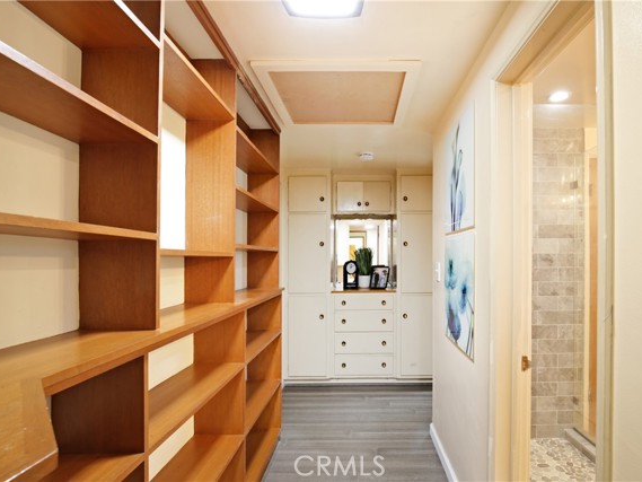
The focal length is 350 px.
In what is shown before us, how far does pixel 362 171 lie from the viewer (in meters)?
3.97

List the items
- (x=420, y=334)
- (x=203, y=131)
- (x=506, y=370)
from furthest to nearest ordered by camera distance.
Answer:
(x=420, y=334), (x=203, y=131), (x=506, y=370)

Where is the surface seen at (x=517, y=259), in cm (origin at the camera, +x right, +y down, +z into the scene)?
(83, 8, 144)

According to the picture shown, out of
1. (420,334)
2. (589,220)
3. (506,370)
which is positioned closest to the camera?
(506,370)

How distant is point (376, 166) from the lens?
12.3 feet

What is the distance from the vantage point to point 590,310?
7.45 feet

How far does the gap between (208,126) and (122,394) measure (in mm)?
1286

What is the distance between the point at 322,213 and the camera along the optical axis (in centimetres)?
389

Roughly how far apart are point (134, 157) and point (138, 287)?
0.38m

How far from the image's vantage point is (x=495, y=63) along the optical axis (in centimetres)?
144

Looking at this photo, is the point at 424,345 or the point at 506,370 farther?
the point at 424,345

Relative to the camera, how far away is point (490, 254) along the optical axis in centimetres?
148

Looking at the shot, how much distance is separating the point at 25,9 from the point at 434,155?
7.82 feet

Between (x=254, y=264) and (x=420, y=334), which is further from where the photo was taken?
(x=420, y=334)

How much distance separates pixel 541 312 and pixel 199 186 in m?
2.43

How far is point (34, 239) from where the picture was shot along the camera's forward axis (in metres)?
0.89

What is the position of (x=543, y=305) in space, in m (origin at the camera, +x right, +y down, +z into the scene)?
(1.60, 0.46, 2.44)

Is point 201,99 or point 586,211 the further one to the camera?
point 586,211

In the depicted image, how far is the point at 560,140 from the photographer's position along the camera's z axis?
2438 mm

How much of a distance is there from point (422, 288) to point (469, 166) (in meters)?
2.30

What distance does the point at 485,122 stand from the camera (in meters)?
1.55

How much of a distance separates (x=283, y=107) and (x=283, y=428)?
2.51 m

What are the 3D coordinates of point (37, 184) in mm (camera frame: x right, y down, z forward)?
(-706, -141, 891)
